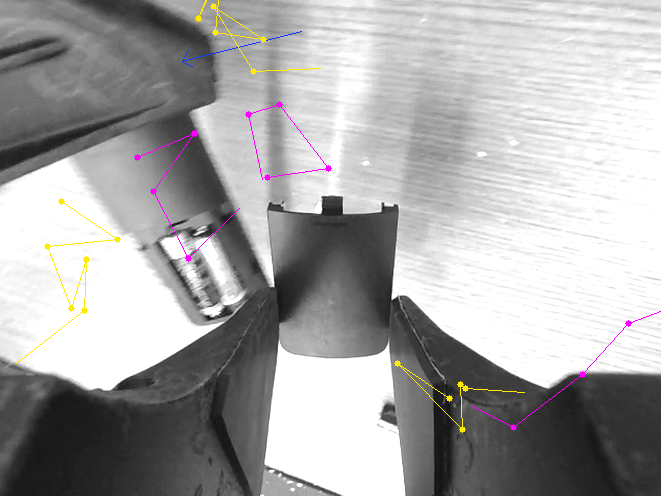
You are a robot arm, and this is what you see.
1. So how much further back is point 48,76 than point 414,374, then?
2.2 centimetres.
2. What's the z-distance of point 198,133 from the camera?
14.5 centimetres.
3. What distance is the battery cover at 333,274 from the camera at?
13.6 centimetres.
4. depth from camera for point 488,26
14.6 centimetres.
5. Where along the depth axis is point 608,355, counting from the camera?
17.9 centimetres.
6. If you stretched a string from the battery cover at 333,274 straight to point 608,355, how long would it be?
12.8 centimetres.
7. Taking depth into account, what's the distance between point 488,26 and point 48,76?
13.0 centimetres.
